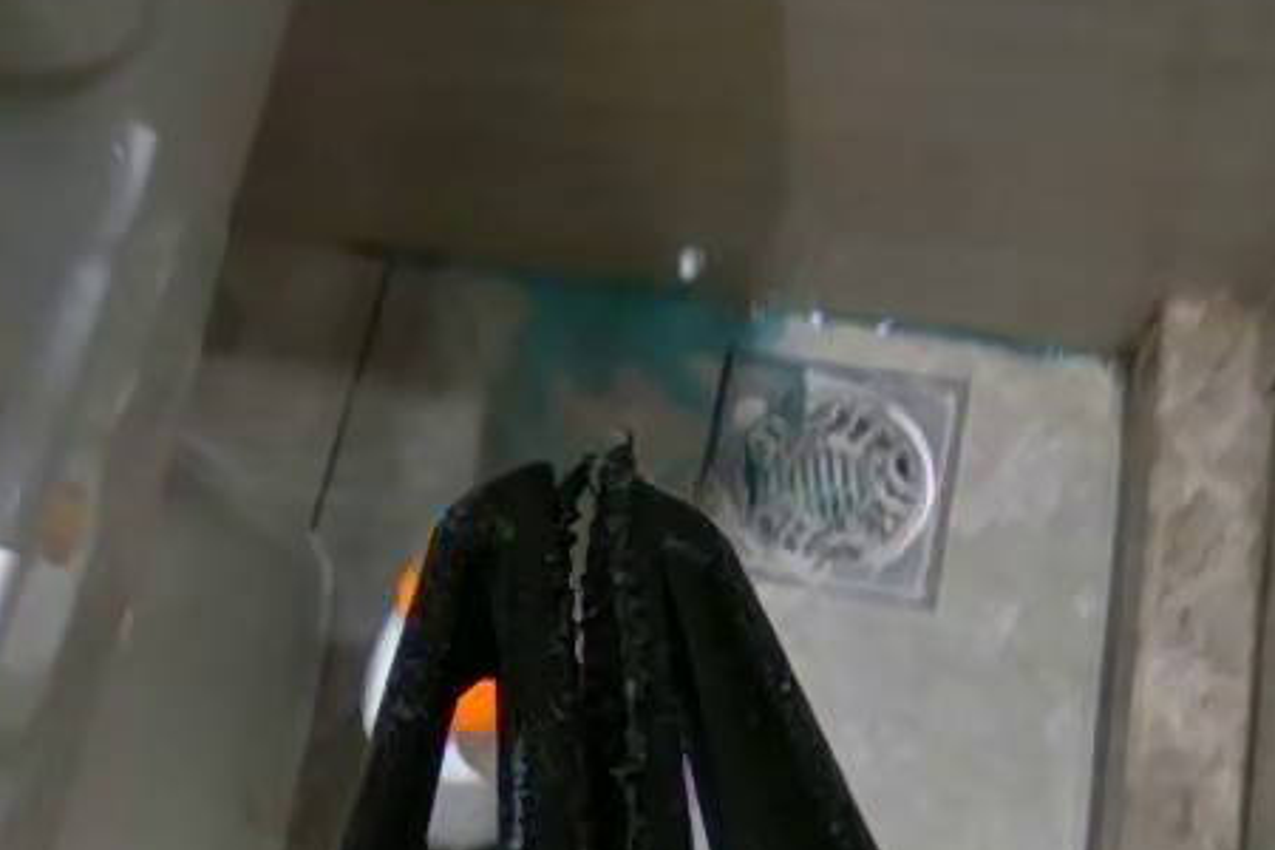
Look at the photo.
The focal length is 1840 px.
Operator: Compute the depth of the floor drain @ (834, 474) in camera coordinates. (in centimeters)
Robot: Approximately 75.7 centimeters.
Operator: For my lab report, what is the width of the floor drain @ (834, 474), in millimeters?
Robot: I'd say 96 millimeters.
